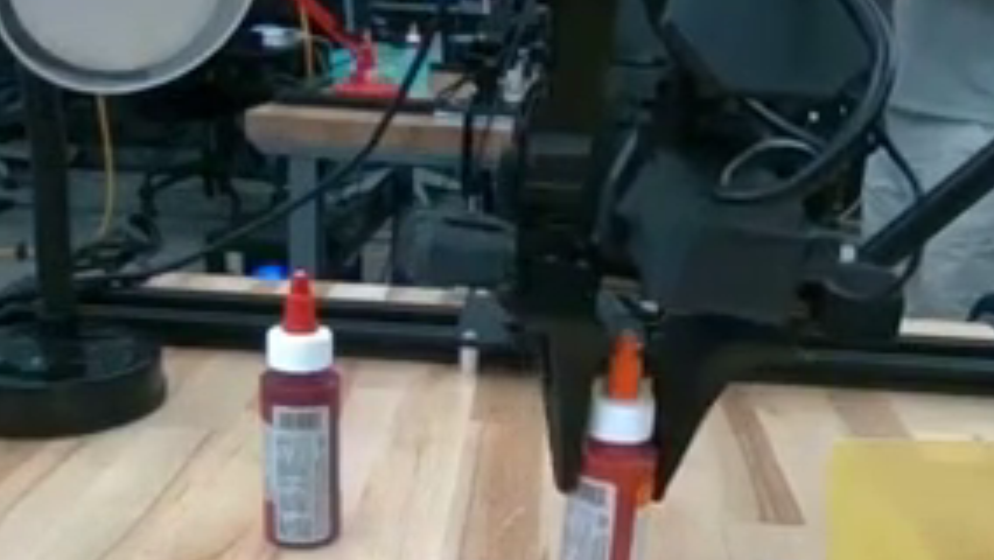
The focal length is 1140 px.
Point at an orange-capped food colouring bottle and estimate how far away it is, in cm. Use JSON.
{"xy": [600, 519], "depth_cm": 43.2}
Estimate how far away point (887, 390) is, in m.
0.77
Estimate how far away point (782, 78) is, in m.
0.31
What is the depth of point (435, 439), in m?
0.63
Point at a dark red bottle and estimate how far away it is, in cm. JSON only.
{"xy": [302, 428], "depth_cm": 48.6}
